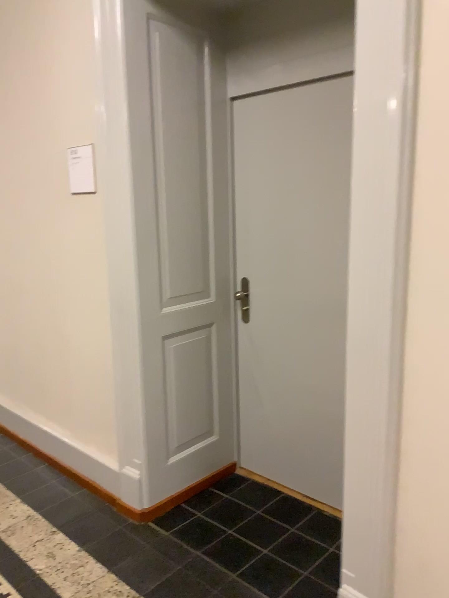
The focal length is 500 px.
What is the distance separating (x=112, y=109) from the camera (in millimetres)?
2104

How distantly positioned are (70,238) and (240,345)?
105 centimetres

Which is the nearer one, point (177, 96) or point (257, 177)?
point (177, 96)

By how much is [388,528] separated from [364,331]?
0.59m

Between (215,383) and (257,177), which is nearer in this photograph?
(257,177)

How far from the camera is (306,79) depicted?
215 cm

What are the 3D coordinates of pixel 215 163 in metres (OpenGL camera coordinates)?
(-0.04, 0.64, -2.46)

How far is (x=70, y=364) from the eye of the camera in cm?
266

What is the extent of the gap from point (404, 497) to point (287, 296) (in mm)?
1177

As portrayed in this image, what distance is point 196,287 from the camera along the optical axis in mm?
2469

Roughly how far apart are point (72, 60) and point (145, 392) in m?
1.56

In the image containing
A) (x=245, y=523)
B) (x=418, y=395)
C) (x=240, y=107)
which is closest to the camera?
(x=418, y=395)

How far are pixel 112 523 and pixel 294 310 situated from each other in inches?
51.4

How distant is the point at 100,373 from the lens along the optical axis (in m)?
2.46

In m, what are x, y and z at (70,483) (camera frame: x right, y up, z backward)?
(-0.82, -1.02, -2.65)

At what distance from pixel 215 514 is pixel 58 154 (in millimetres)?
1914

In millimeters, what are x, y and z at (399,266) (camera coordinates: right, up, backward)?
(475, 70, -1337)

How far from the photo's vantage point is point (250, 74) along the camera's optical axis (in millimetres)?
2350

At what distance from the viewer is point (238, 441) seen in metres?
2.78

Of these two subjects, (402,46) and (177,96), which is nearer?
(402,46)

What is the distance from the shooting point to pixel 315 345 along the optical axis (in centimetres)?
235

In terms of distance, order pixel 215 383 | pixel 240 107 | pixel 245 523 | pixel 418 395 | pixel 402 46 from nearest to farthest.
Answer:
pixel 402 46 → pixel 418 395 → pixel 245 523 → pixel 240 107 → pixel 215 383

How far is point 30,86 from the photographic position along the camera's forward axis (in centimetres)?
258
